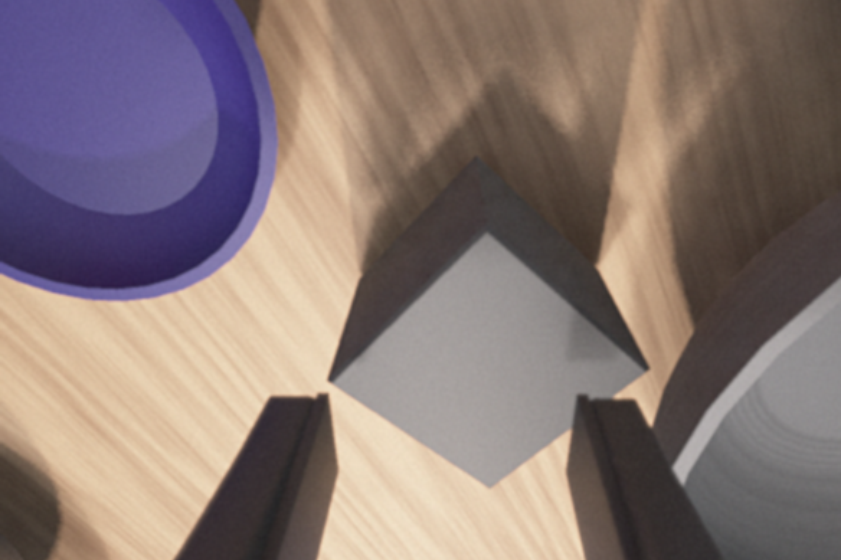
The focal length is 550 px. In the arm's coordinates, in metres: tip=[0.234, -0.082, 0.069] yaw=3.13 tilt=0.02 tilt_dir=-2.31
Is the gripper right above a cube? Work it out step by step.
Cube: pixel (483, 330)
Spot straight below the gripper: (452, 360)
Error right in the picture ~ 0.005 m
Error up in the picture ~ 0.006 m
Picture right, in the arm's axes = (cos(yaw), sin(yaw)) = (cos(3.13), sin(3.13)) = (-1.000, 0.012)
Picture up, in the arm's axes = (-sin(yaw), cos(yaw)) = (-0.012, -1.000)
Move = error right * picture right + error up * picture up = 0.005 * (-1.000, 0.012) + 0.006 * (-0.012, -1.000) = (-0.005, -0.006) m
Target = tip + move = (0.234, -0.082) + (-0.005, -0.006) = (0.229, -0.088) m
Length of the move = sqrt((-0.005)**2 + (-0.006)**2) = 0.008 m
Lined up (within 0.02 m)? 0.008 < 0.02, so yes
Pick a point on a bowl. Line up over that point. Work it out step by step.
Bowl: pixel (127, 120)
Spot straight below the gripper: (452, 360)
Error right in the picture ~ -0.067 m
Error up in the picture ~ 0.033 m
Picture right, in the arm's axes = (cos(yaw), sin(yaw)) = (cos(3.13), sin(3.13)) = (-1.000, 0.012)
Picture up, in the arm's axes = (-sin(yaw), cos(yaw)) = (-0.012, -1.000)
Move = error right * picture right + error up * picture up = -0.067 * (-1.000, 0.012) + 0.033 * (-0.012, -1.000) = (0.067, -0.034) m
Target = tip + move = (0.234, -0.082) + (0.067, -0.034) = (0.301, -0.116) m
Length of the move = sqrt(0.067**2 + (-0.034)**2) = 0.075 m
Lined up before the move (within 0.02 m)? 0.075 >= 0.02, so no
